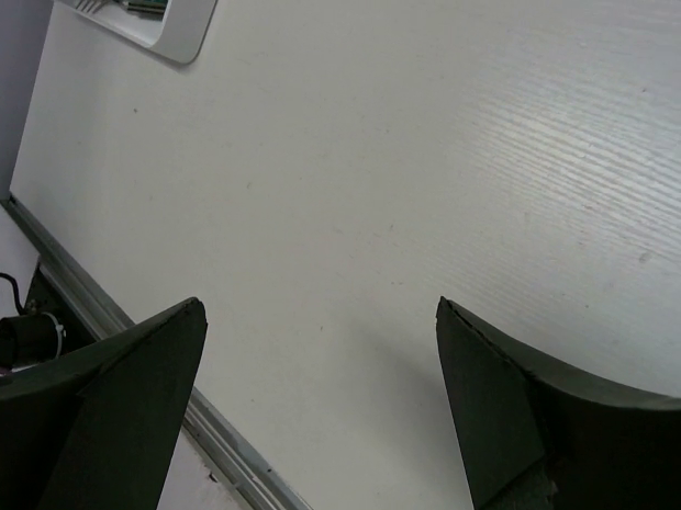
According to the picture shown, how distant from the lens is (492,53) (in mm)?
277

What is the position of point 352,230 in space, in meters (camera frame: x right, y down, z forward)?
(0.009, -0.018, 0.329)

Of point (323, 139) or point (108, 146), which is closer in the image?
point (323, 139)

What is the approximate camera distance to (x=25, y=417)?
6.3 centimetres

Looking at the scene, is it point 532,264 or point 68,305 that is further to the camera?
point 68,305

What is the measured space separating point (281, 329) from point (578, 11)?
30.1 cm

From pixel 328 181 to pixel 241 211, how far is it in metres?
0.096

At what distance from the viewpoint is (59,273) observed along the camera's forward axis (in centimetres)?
56.2

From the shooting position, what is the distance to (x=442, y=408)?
290 mm

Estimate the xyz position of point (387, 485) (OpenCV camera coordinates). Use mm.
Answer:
(34, 168, 310)

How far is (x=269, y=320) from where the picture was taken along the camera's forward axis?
371mm

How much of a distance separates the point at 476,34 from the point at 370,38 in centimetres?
8.0

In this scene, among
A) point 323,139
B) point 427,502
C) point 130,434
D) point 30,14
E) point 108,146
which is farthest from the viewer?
point 30,14

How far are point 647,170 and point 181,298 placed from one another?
1.291 feet

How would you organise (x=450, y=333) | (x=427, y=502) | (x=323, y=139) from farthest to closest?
(x=323, y=139) → (x=427, y=502) → (x=450, y=333)

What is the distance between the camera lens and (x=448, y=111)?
0.291 metres

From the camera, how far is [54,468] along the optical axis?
0.069m

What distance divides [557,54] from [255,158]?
0.243 metres

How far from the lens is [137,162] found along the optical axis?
1.557 ft

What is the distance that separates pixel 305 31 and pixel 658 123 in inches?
10.29

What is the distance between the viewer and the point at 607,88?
243 millimetres

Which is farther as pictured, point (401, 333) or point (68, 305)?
point (68, 305)

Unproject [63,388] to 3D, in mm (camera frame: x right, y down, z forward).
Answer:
(-48, 23, 72)
